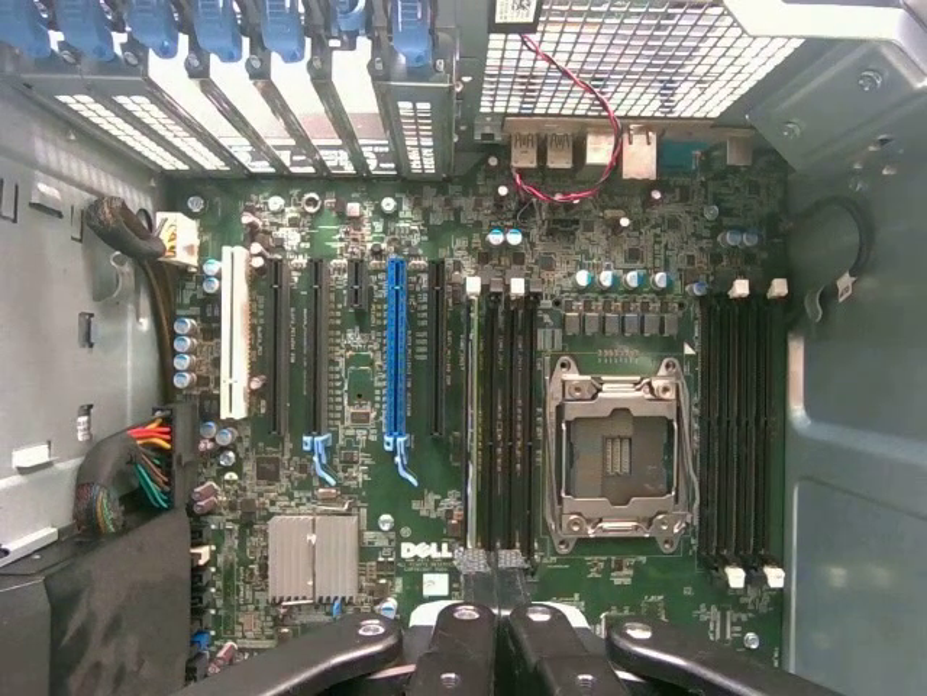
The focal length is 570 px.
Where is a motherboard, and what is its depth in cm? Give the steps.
Position in the image: (436, 376)
Edge pixels: (197, 404), (781, 408)
Span in pixels = √((781 - 197)² + (408 - 404)²) = 584 px
True span ≈ 31.0 cm
Distance from the camera = focal length × true span / span in pixels = 570 × 31.0 / 584 = 30.3 cm
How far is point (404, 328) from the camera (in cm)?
29.3
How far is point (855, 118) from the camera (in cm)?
21.1
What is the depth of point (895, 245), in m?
0.235
